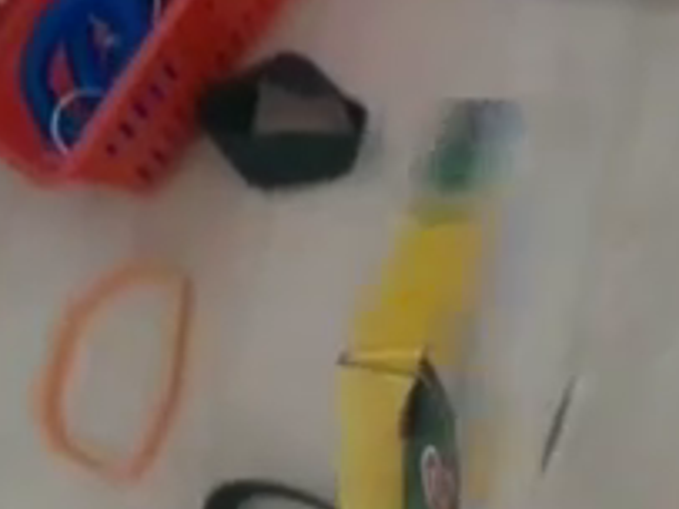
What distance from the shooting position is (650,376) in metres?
0.288

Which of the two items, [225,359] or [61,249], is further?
[61,249]

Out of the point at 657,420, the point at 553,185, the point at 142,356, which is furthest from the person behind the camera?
the point at 142,356

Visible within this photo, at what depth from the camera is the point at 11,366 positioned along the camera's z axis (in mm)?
353

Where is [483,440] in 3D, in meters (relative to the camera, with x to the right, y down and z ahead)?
(0.040, 0.052, 0.298)

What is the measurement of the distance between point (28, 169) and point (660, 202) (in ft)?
0.569

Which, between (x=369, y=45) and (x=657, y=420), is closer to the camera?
(x=657, y=420)

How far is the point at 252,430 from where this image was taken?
32.0 cm

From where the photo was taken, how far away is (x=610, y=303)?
29.8 cm

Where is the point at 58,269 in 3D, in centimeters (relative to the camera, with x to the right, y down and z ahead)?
(-9.2, 0.6, 35.7)

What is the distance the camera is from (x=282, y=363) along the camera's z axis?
1.060ft

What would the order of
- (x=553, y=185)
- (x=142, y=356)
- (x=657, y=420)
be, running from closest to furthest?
1. (x=657, y=420)
2. (x=553, y=185)
3. (x=142, y=356)

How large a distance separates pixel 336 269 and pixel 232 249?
3.5 centimetres

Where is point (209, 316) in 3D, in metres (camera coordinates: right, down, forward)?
(-0.040, 0.020, 0.335)

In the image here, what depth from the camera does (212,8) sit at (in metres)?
0.314

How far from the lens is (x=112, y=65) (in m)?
0.341

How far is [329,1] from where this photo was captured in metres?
0.352

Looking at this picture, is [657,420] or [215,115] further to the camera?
[215,115]

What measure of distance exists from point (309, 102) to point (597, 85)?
83 mm

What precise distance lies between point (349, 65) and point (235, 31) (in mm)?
36

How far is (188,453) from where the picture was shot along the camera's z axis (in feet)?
1.065

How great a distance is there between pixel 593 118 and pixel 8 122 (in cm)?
18.9

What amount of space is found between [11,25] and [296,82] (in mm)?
122
